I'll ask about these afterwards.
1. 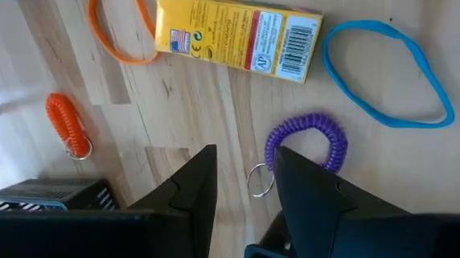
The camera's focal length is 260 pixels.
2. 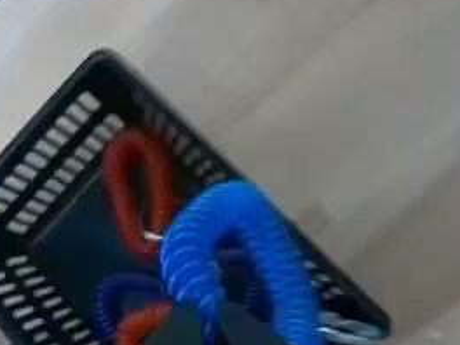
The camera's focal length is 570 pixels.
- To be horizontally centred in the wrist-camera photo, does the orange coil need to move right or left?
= right
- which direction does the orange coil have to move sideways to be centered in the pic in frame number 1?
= right
